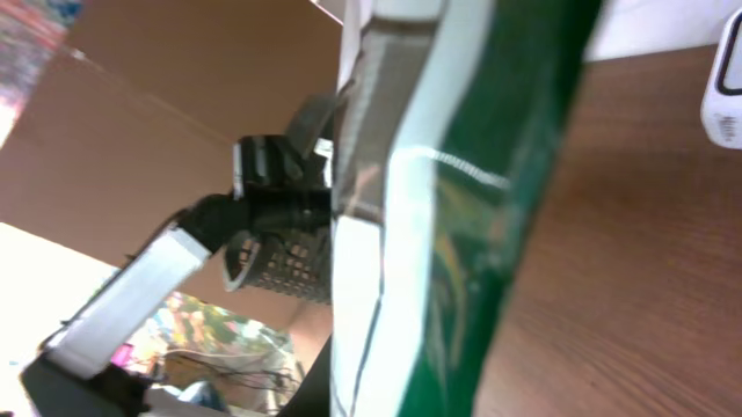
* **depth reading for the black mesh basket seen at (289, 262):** 71 cm
